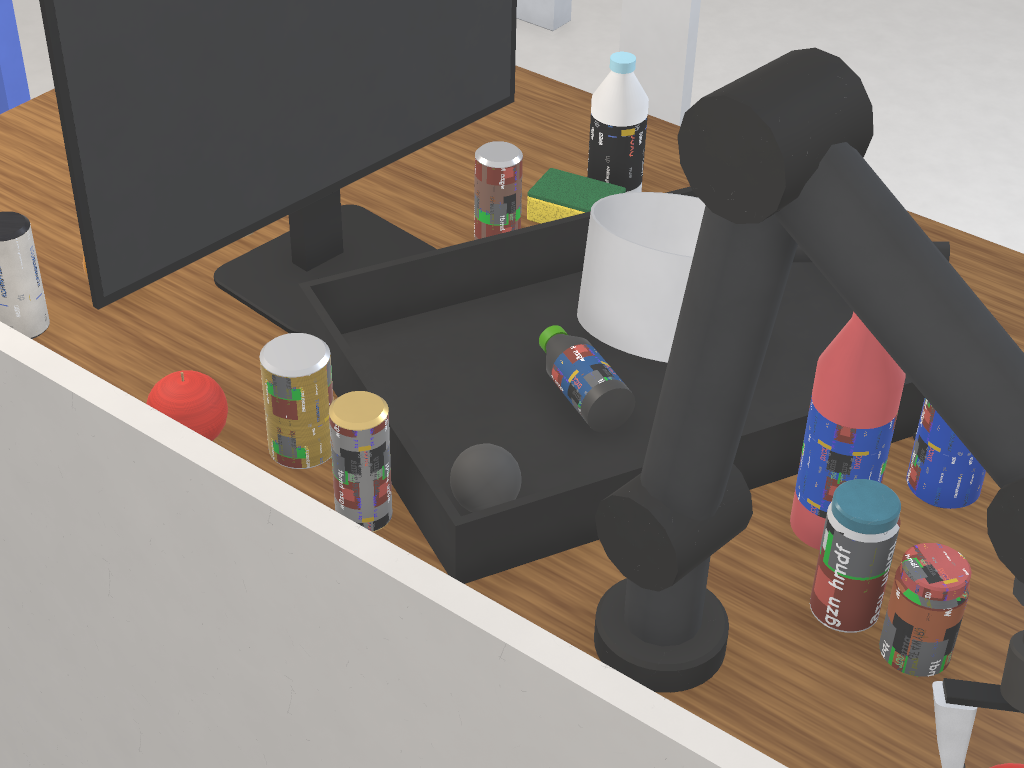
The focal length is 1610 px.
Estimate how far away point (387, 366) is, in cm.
168.7
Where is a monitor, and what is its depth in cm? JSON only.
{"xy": [258, 128], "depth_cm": 163.8}
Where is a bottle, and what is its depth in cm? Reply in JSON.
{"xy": [845, 424], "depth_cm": 139.4}
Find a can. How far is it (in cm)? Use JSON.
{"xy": [361, 458], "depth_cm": 143.2}
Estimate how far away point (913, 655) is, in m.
1.350
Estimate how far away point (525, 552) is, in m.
1.459
